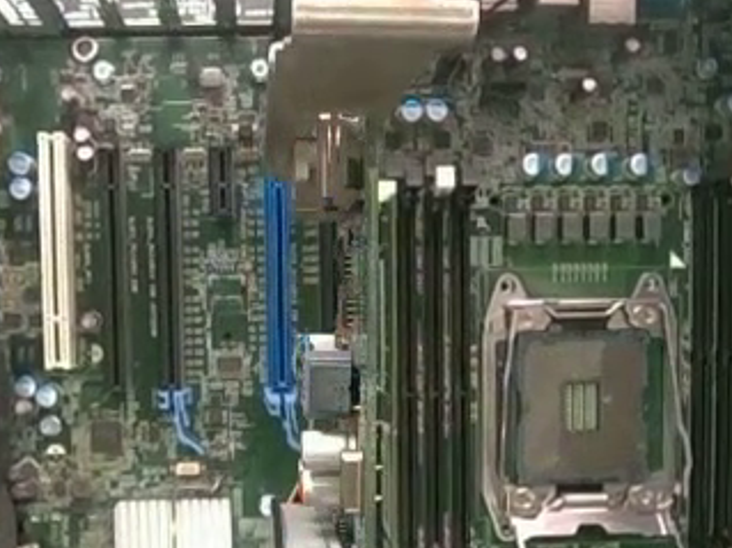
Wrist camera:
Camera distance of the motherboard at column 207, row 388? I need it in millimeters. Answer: 337
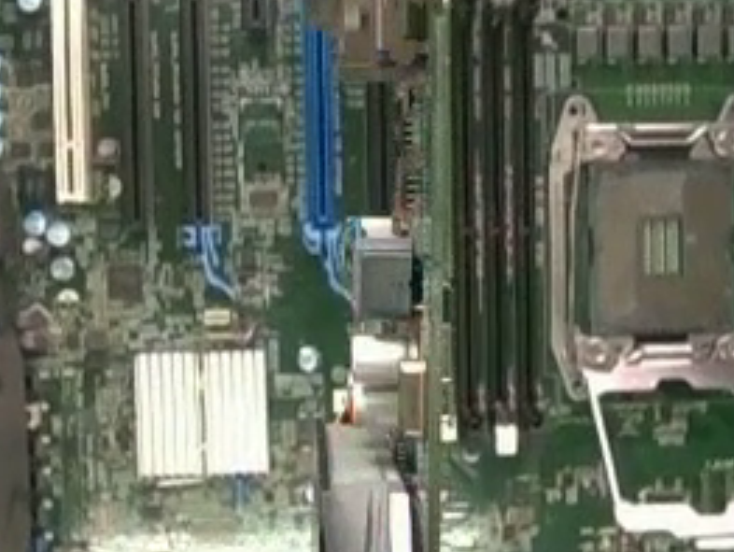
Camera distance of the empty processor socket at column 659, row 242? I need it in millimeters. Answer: 380
